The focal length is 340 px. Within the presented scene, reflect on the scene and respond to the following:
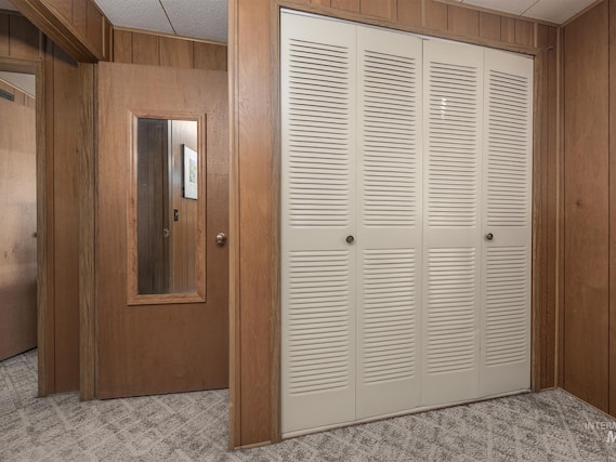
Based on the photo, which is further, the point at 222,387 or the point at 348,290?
the point at 222,387

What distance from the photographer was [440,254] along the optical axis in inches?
77.4

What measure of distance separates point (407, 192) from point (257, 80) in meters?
0.98

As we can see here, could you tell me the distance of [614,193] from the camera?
1.84 metres

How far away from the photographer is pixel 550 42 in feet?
7.00

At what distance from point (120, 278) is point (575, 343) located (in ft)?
9.31

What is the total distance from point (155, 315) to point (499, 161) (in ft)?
7.66

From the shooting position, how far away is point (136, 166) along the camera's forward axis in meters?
2.17

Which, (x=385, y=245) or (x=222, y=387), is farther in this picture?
(x=222, y=387)

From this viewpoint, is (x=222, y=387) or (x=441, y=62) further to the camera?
(x=222, y=387)

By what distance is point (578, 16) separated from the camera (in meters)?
2.02

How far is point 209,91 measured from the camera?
2.23 meters

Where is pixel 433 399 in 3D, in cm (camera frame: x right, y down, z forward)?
(73, 97, 195)

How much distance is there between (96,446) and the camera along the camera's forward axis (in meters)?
1.71

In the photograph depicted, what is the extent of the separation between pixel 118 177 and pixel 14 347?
6.11 ft

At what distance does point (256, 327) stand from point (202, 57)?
1.80 m

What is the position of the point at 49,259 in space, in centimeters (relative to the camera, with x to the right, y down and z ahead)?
(-161, 18, 221)

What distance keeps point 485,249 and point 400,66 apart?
3.84ft

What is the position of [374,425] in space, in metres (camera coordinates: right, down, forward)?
(0.35, 1.03, 1.81)

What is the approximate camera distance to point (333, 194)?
1771mm

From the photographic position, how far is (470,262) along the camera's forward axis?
2.01m
